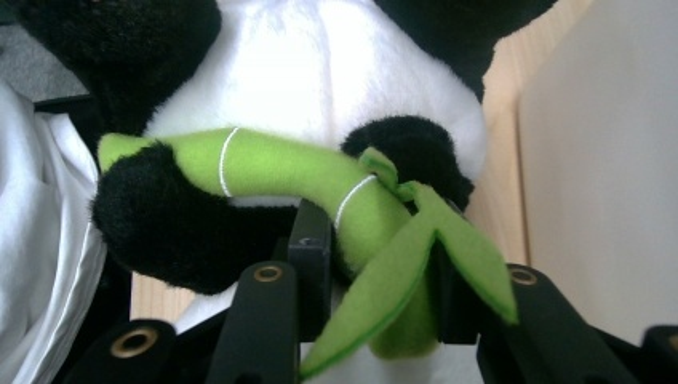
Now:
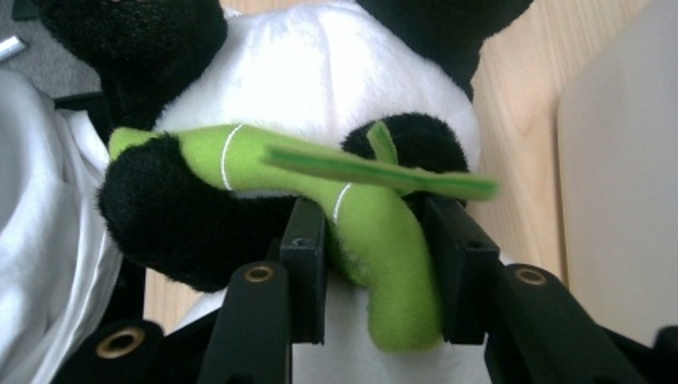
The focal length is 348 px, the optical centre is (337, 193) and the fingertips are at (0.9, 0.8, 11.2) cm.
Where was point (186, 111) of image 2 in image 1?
[178, 113]
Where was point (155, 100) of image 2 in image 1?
[145, 101]
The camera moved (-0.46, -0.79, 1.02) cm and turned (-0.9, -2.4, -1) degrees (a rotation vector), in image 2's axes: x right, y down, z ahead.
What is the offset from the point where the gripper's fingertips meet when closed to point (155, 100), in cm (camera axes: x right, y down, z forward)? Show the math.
Same point in image 1: (145, 101)
Lens distortion: small
Without the rotation = (145, 101) rotated by (0.9, 2.4, 1) degrees = (164, 94)
Parallax in x = 164 − 155 = 9 px, too small to triangulate
Depth ≈ 12.8 cm
Right of the camera = (x − centre x) × depth ÷ focal length = (155 − 337) × 12.8 ÷ 348 = -6.7 cm
Down from the camera = (y − centre y) × depth ÷ focal length = (100 − 193) × 12.8 ÷ 348 = -3.4 cm
From the fingertips = (right, down, depth) − fingertips = (-6.7, -3.4, 12.8) − (0.9, 0.8, 11.2) = (-7.6, -4.2, 1.6) cm
Between the fingers? no
